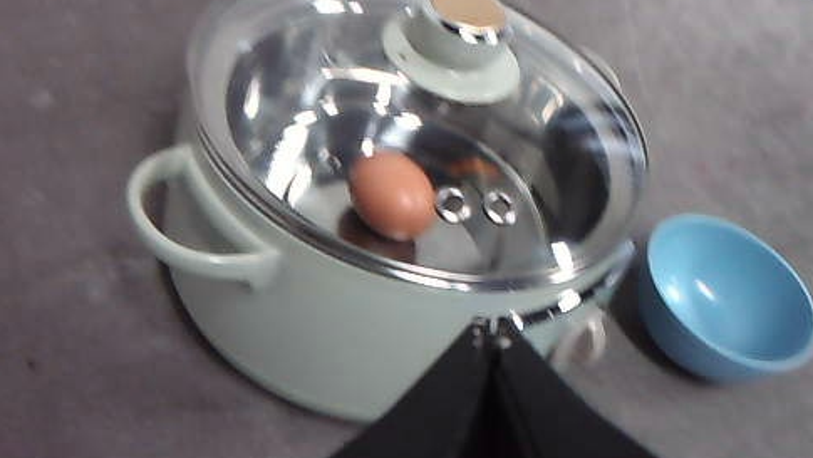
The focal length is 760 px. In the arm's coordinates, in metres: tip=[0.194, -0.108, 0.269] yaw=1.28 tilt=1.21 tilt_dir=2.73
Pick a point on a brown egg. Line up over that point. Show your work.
Brown egg: at (391, 195)
Going straight down, the gripper lands: below the picture
Error right in the picture ≈ -0.001 m
Error up in the picture ≈ 0.222 m
Picture right, in the arm's axes = (cos(yaw), sin(yaw)) = (cos(1.28), sin(1.28)) = (0.287, 0.958)
Picture up, in the arm's axes = (-sin(yaw), cos(yaw)) = (-0.958, 0.287)
Move = error right × picture right + error up × picture up = -0.001 × (0.287, 0.958) + 0.222 × (-0.958, 0.287) = (-0.213, 0.063) m
Goal = tip + move = (0.194, -0.108) + (-0.213, 0.063) = (-0.019, -0.045) m
Distance to move = √((-0.213)² + 0.063²) = 0.222 m
Already lined up (within 0.02 m)? 0.222 ≥ 0.02, so no
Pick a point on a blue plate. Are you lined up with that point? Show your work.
Blue plate: at (726, 297)
Going straight down, the gripper lands: below the picture
Error right in the picture ≈ 0.246 m
Error up in the picture ≈ 0.260 m
Picture right, in the arm's axes = (cos(yaw), sin(yaw)) = (cos(1.28), sin(1.28)) = (0.287, 0.958)
Picture up, in the arm's axes = (-sin(yaw), cos(yaw)) = (-0.958, 0.287)
Move = error right × picture right + error up × picture up = 0.246 × (0.287, 0.958) + 0.260 × (-0.958, 0.287) = (-0.178, 0.310) m
Goal = tip + move = (0.194, -0.108) + (-0.178, 0.310) = (0.016, 0.202) m
Distance to move = √((-0.178)² + 0.310²) = 0.357 m
Lined up (within 0.02 m)? 0.357 ≥ 0.02, so no
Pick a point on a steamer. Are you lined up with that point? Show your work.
Steamer: at (329, 306)
Going straight down, the gripper lands: below the picture
Error right in the picture ≈ -0.022 m
Error up in the picture ≈ 0.124 m
Picture right, in the arm's axes = (cos(yaw), sin(yaw)) = (cos(1.28), sin(1.28)) = (0.287, 0.958)
Picture up, in the arm's axes = (-sin(yaw), cos(yaw)) = (-0.958, 0.287)
Move = error right × picture right + error up × picture up = -0.022 × (0.287, 0.958) + 0.124 × (-0.958, 0.287) = (-0.125, 0.015) m
Goal = tip + move = (0.194, -0.108) + (-0.125, 0.015) = (0.069, -0.093) m
Distance to move = √((-0.125)² + 0.015²) = 0.126 m
Lined up (within 0.02 m)? 0.126 ≥ 0.02, so no
